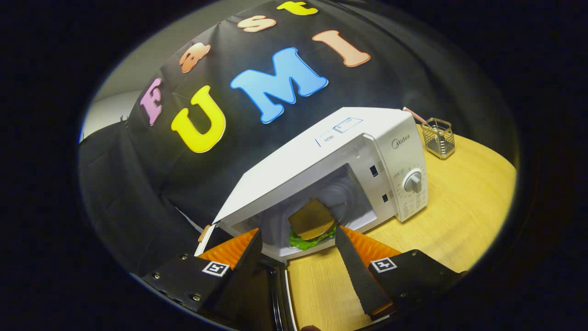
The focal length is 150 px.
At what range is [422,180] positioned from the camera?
0.180 m

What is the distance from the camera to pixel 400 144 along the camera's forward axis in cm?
15.3

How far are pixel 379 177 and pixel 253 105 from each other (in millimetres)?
576

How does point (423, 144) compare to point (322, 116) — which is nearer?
point (423, 144)

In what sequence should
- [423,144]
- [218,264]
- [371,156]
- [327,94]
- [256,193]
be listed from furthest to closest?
[327,94] → [423,144] → [256,193] → [371,156] → [218,264]

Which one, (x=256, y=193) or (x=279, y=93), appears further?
(x=279, y=93)

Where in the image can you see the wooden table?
(464, 211)

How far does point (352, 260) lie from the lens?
0.091m

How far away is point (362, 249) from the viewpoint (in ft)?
0.300

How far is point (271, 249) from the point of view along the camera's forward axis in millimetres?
323

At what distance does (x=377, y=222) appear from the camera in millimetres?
268

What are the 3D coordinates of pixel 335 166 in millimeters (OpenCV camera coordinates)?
(49, -7, 195)

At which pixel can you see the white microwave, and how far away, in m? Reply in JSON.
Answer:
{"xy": [330, 151], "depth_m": 0.188}

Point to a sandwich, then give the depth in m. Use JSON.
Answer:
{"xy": [313, 220], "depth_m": 0.330}

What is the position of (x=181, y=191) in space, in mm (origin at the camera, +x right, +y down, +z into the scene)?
(-710, 140, 713)

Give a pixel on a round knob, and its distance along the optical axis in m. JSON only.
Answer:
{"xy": [413, 181], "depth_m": 0.179}

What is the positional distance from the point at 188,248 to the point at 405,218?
1079 mm

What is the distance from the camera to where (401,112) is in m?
0.157

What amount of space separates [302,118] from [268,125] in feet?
0.476

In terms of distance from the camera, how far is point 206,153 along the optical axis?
0.642m

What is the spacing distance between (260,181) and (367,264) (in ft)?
0.781

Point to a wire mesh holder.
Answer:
[438, 137]
